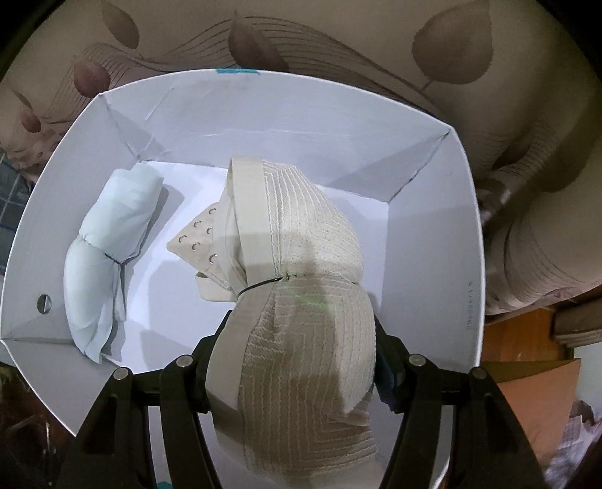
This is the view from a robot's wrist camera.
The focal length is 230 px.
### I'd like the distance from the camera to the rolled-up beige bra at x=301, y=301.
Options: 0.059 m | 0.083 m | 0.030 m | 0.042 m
0.083 m

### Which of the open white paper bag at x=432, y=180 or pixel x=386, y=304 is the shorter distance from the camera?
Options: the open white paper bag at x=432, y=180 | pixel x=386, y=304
the open white paper bag at x=432, y=180

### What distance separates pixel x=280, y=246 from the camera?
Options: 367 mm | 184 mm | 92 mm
92 mm

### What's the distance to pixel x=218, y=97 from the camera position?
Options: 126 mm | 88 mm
126 mm

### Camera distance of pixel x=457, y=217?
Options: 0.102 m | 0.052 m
0.102 m

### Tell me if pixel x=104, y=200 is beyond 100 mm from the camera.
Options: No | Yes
Yes

